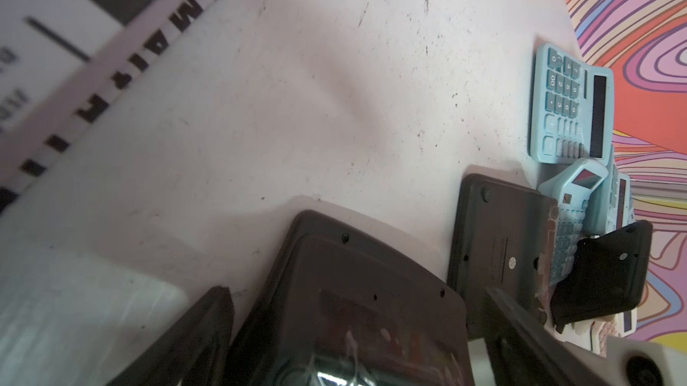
planar fingertip move to the calculator at <573, 98>: Right by 0.235 meters; up by 0.013 meters
forward fingertip travel left to the calculator at <573, 98>: 0.230 meters
